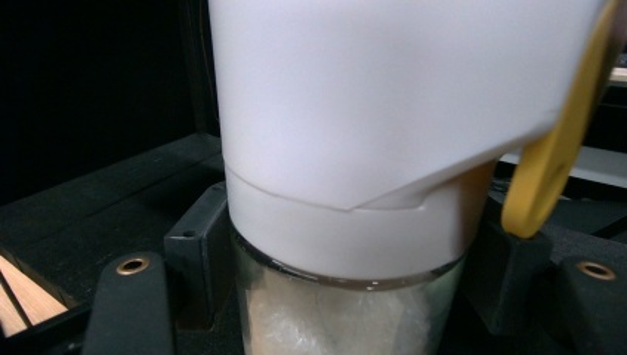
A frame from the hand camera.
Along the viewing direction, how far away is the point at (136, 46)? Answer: roughly 630 millimeters
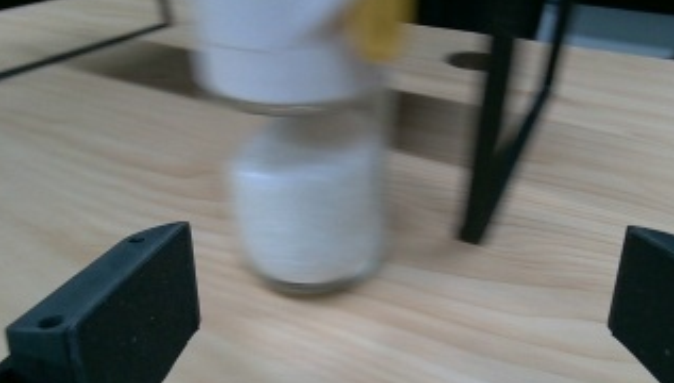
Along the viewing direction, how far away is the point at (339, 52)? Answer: roughly 170 millimeters
